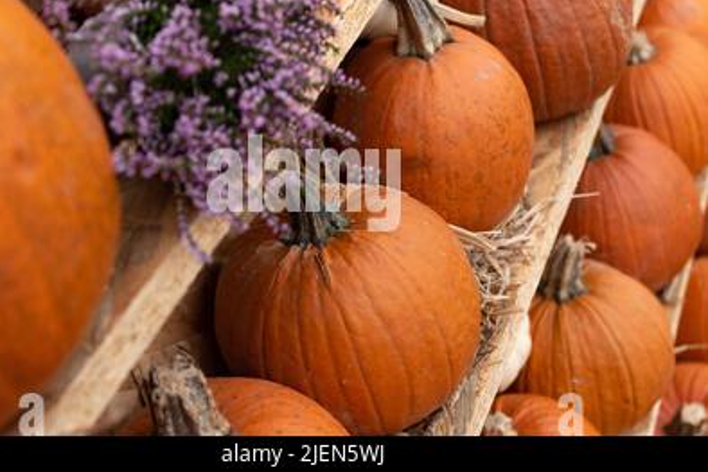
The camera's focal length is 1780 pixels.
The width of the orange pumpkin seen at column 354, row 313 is 0.7 ft.
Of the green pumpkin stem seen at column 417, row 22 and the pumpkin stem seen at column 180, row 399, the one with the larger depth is the green pumpkin stem.
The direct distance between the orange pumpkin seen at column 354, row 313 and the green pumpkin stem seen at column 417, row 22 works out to 1.1 ft.
